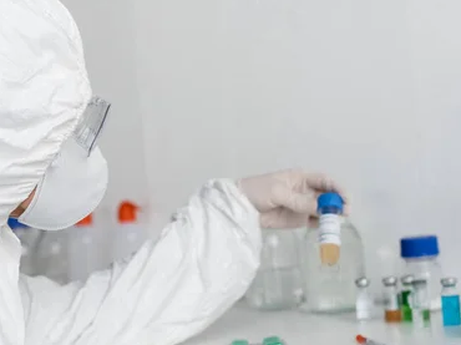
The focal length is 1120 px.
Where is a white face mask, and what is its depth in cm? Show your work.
Location: (72, 177)
Endpoints: (46, 229), (109, 103)
Span in pixels = √((109 − 46)² + (229 − 103)²) = 141 px
True span ≈ 14.7 cm
Distance from the camera = focal length × true span ÷ span in pixels = 1120 × 14.7 ÷ 141 = 116.8 cm
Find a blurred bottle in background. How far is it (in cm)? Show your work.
Location: (278, 272)
Endpoints: (269, 309), (287, 231)
Span in pixels = √((287 − 269)² + (309 − 231)²) = 80 px
True span ≈ 11.0 cm
Distance from the camera = focal length × true span ÷ span in pixels = 1120 × 11.0 ÷ 80 = 154.0 cm
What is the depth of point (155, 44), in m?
1.642
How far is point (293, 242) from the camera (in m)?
1.533
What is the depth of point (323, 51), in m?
1.438
